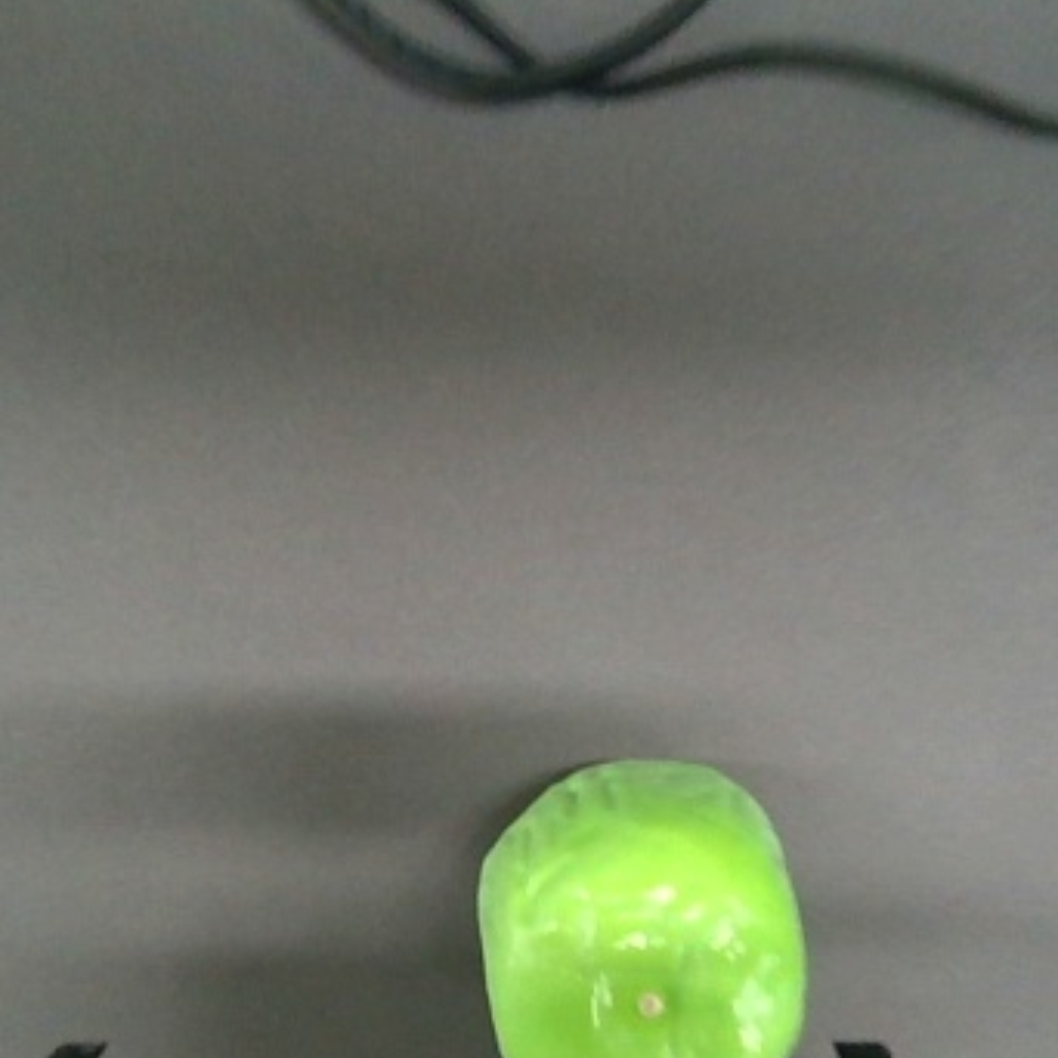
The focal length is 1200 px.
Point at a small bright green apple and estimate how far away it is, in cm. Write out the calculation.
Position in the image: (638, 929)
Edges: (488, 970), (798, 932)
Size in the image = √((798 − 488)² + (970 − 932)²) = 312 px
Physical size ≈ 5.8 cm
Distance from the camera = focal length × physical size / size in the image = 1200 × 5.8 / 312 = 22.3 cm
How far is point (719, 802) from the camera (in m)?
0.239
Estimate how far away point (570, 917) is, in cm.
21.8
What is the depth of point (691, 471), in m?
0.271
